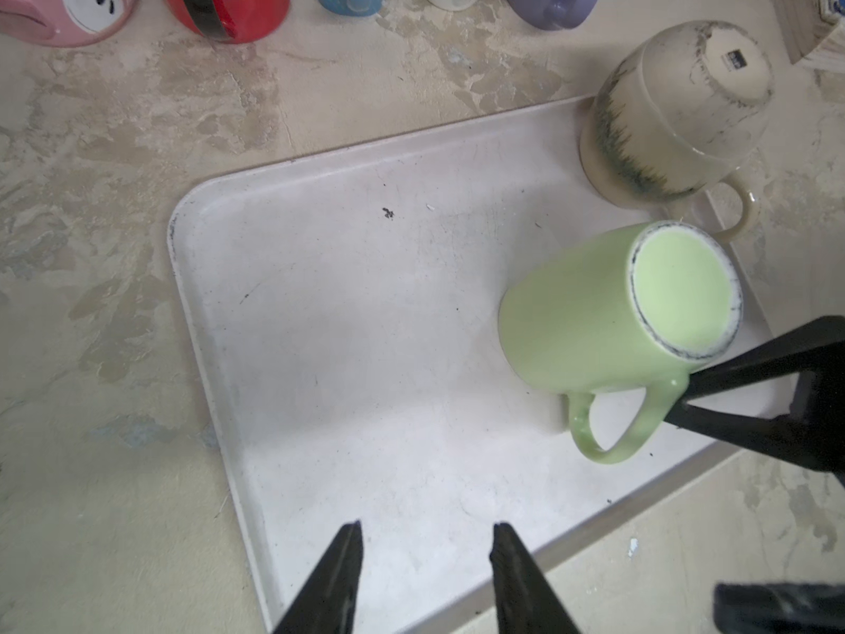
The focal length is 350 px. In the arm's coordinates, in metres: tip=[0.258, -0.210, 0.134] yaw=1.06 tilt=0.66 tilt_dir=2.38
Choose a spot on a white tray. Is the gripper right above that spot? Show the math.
White tray: at (379, 419)
Spot straight below the gripper: (385, 435)
Error right in the image ~ -0.004 m
Error up in the image ~ 0.008 m
Image right, in the arm's axes = (cos(yaw), sin(yaw)) = (cos(1.06), sin(1.06)) = (0.489, 0.872)
Image up, in the arm's axes = (-sin(yaw), cos(yaw)) = (-0.872, 0.489)
Move = error right * image right + error up * image up = -0.004 * (0.489, 0.872) + 0.008 * (-0.872, 0.489) = (-0.009, 0.000) m
Goal = tip + move = (0.258, -0.210) + (-0.009, 0.000) = (0.249, -0.210) m
Distance to move = sqrt((-0.009)**2 + 0.000**2) = 0.009 m
Lined up (within 0.02 m)? 0.009 < 0.02, so yes
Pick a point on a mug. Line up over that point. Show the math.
Mug: at (625, 313)
Spot straight below the gripper: (385, 435)
Error right in the image ~ 0.091 m
Error up in the image ~ 0.055 m
Image right, in the arm's axes = (cos(yaw), sin(yaw)) = (cos(1.06), sin(1.06)) = (0.489, 0.872)
Image up, in the arm's axes = (-sin(yaw), cos(yaw)) = (-0.872, 0.489)
Move = error right * image right + error up * image up = 0.091 * (0.489, 0.872) + 0.055 * (-0.872, 0.489) = (-0.003, 0.106) m
Goal = tip + move = (0.258, -0.210) + (-0.003, 0.106) = (0.255, -0.104) m
Distance to move = sqrt((-0.003)**2 + 0.106**2) = 0.106 m
Lined up before moving (within 0.02 m)? 0.106 >= 0.02, so no
